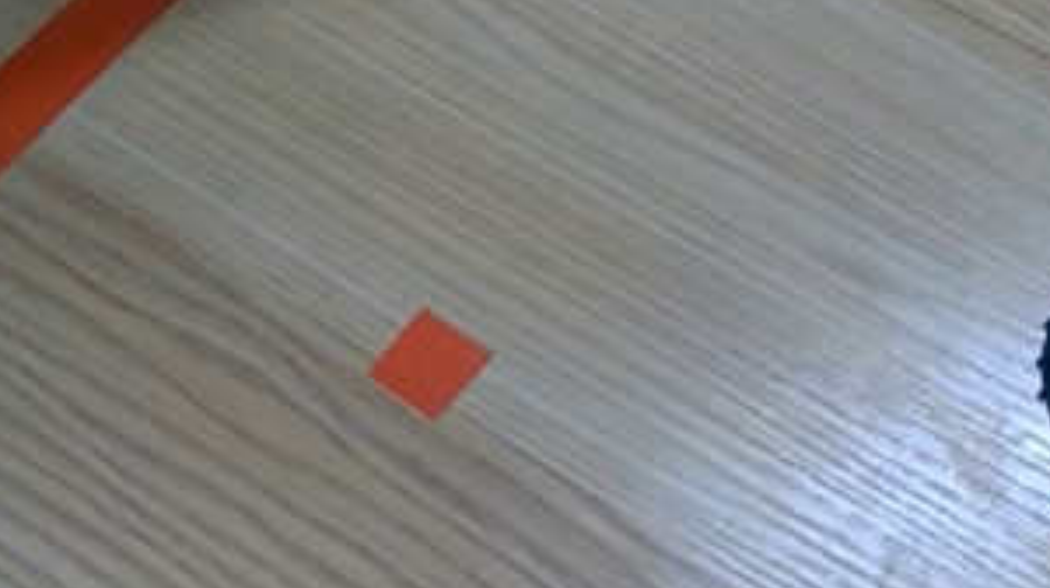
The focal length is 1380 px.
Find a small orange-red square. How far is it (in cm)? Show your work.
Position in the image: (432, 362)
Edge pixels: (403, 402), (453, 330)
Size in the image = √((453 − 403)² + (402 − 330)²) = 88 px
Real size ≈ 2.0 cm
Depth = focal length × real size ÷ size in the image = 1380 × 2.0 ÷ 88 = 31.4 cm
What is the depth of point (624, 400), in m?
0.31
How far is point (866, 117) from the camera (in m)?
0.35
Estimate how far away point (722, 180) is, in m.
0.34
